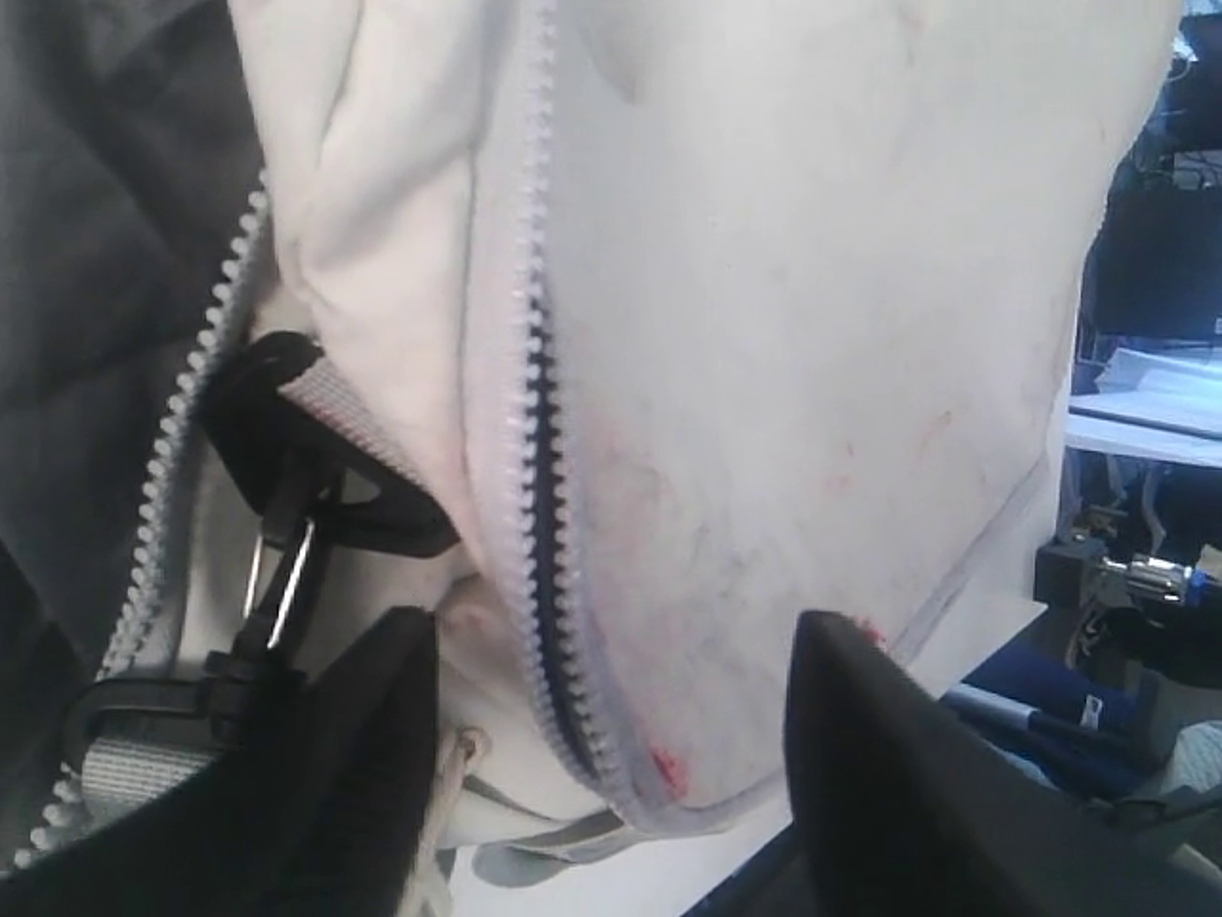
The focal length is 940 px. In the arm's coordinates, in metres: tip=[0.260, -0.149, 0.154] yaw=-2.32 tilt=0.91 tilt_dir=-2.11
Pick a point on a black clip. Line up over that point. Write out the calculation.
Black clip: pixel (331, 451)
Spot straight below the gripper: (534, 632)
Offset right in the picture ≈ -0.010 m
Offset up in the picture ≈ 0.023 m
Picture right, in the arm's axes = (cos(yaw), sin(yaw)) = (cos(-2.32), sin(-2.32)) = (-0.681, -0.732)
Picture up, in the arm's axes = (-sin(yaw), cos(yaw)) = (0.732, -0.681)
Move = offset right × picture right + offset up × picture up = -0.010 × (-0.681, -0.732) + 0.023 × (0.732, -0.681) = (0.024, -0.008) m
Target = tip + move = (0.260, -0.149) + (0.024, -0.008) = (0.284, -0.157) m
Length of the move = √(0.024² + (-0.008)²) = 0.025 m
Already lined up (within 0.02 m)? 0.025 ≥ 0.02, so no
